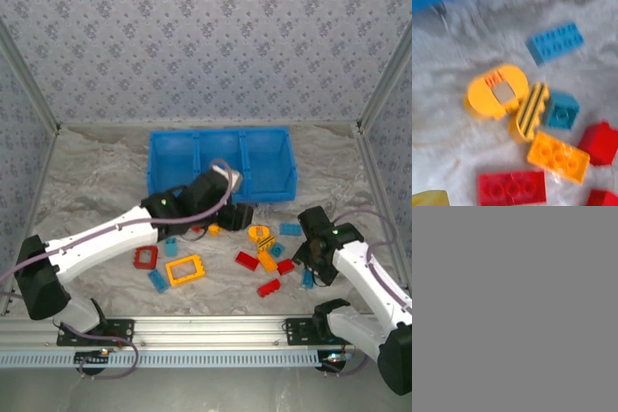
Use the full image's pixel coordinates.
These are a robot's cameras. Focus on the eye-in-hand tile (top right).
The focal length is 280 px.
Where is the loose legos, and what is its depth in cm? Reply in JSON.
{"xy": [540, 144], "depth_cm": 28.2}
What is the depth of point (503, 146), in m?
0.289
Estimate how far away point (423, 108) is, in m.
0.271
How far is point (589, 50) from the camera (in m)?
0.361
